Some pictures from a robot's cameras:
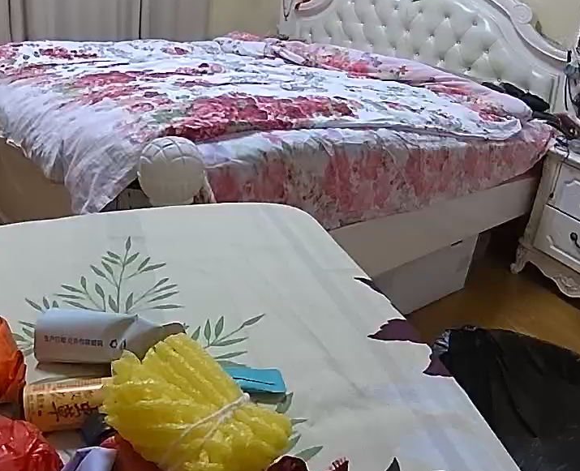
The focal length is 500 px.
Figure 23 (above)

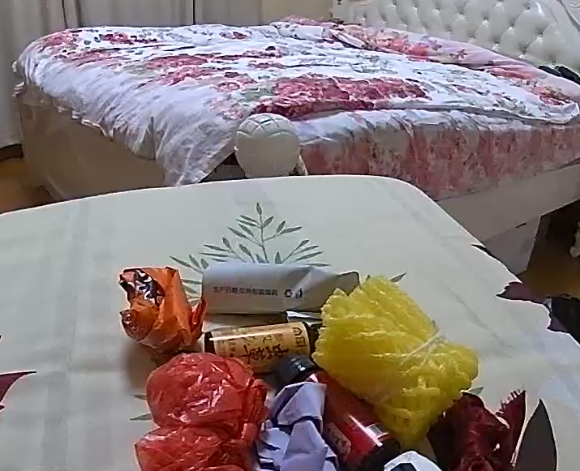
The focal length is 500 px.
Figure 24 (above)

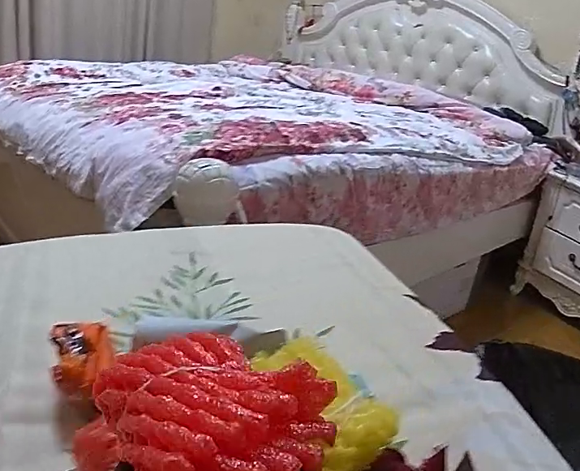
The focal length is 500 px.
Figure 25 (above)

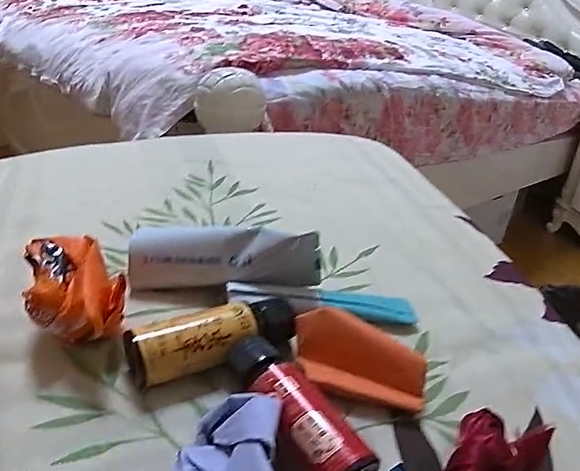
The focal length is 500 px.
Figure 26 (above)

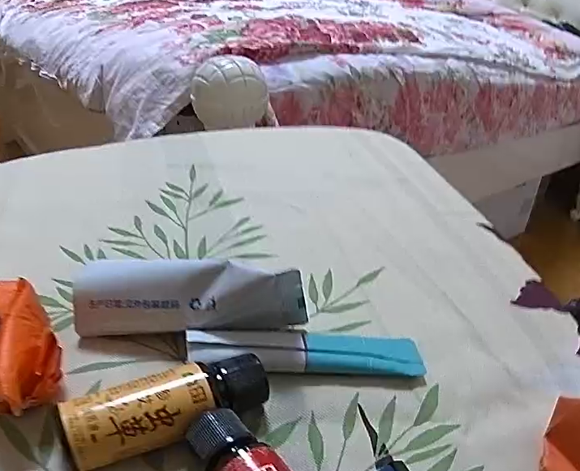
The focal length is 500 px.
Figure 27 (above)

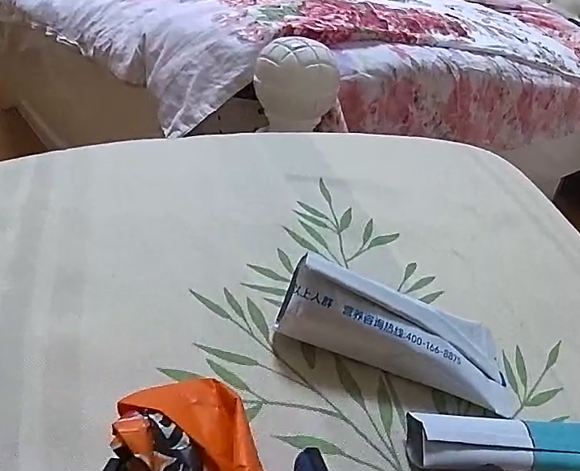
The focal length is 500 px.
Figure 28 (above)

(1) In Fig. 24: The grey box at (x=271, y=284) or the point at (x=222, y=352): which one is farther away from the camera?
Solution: grey box at (x=271, y=284)
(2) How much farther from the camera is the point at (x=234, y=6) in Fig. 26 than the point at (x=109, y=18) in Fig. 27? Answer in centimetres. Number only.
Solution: 40.1
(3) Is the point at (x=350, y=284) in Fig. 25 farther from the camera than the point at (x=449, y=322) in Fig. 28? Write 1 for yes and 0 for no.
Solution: 1
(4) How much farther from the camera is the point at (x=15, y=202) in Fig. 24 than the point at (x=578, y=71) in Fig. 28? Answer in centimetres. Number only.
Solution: 88.6
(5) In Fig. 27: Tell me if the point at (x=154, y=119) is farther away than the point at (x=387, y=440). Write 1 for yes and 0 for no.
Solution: 1
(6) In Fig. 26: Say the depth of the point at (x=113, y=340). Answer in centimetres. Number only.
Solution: 20.4
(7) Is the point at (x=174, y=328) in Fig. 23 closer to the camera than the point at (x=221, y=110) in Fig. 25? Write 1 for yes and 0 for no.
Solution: 1
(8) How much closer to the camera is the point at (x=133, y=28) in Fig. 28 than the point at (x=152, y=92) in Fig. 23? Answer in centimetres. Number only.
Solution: 30.4
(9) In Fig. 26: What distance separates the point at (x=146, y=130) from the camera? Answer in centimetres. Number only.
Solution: 66.9
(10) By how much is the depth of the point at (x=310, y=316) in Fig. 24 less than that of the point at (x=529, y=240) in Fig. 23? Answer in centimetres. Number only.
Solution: 159.4
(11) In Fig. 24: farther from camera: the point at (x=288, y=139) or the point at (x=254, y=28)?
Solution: point at (x=254, y=28)
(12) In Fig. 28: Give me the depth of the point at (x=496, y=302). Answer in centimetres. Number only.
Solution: 21.8
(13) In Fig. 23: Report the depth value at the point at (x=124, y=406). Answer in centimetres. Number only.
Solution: 17.1
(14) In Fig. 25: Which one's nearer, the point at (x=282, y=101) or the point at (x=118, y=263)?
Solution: point at (x=118, y=263)
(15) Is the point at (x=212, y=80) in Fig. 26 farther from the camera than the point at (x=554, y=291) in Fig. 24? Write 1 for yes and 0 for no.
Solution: 0
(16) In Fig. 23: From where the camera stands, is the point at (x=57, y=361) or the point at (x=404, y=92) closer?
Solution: point at (x=57, y=361)
